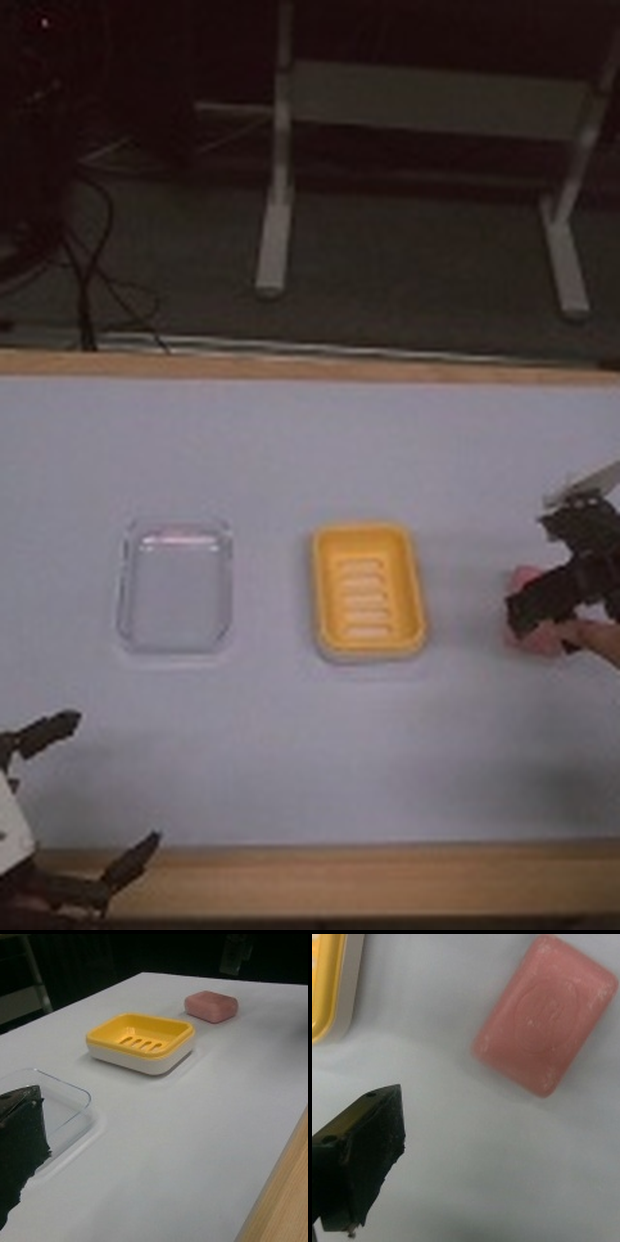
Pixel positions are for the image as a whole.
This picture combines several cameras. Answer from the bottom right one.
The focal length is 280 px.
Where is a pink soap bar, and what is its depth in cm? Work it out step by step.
Pixel: (546, 1014)
Edges: (507, 1077), (582, 953)
Apparent span = √((582 - 507)² + (1077 - 953)²) = 145 px
True span ≈ 7.6 cm
Depth = focal length · true span / apparent span = 280 · 7.6 / 145 = 14.7 cm
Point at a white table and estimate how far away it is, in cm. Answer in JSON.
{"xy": [474, 1190], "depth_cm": 19.1}
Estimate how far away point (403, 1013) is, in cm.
17.7
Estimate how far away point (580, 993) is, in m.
0.15
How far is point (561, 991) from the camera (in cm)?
14.6
